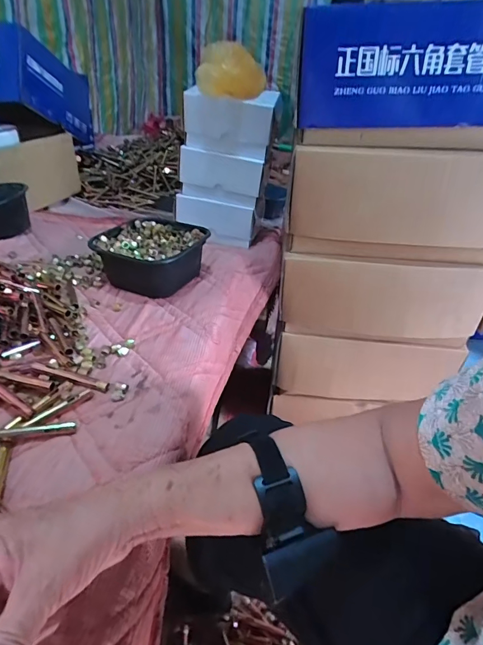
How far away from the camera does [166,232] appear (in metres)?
0.722

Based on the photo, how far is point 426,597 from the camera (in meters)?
0.334

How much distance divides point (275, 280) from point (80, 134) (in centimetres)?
68.6

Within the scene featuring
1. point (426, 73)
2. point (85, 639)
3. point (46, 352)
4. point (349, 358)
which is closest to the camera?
point (85, 639)

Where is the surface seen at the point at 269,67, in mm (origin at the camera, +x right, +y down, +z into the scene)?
(152, -1378, 2138)

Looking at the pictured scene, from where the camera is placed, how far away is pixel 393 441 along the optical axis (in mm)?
335

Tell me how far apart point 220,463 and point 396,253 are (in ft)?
1.771

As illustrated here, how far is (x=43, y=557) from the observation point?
9.02 inches

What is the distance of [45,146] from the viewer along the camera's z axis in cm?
95.7

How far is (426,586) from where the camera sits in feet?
1.108

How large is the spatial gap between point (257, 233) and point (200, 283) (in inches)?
10.69

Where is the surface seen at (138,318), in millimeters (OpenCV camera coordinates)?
(-155, -5, 597)

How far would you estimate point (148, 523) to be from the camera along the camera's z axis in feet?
0.896

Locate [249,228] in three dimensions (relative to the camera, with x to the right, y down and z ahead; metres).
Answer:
(0.019, -0.203, 0.854)

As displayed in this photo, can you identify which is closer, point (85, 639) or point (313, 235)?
point (85, 639)

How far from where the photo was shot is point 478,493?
0.266m

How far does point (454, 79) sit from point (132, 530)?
0.707 m

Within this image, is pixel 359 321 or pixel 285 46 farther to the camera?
pixel 285 46

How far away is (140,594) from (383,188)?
618 mm

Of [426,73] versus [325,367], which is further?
[325,367]

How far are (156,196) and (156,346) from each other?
65.5 cm

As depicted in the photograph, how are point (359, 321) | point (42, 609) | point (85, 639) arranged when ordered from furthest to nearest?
1. point (359, 321)
2. point (85, 639)
3. point (42, 609)

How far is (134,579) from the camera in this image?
0.321m
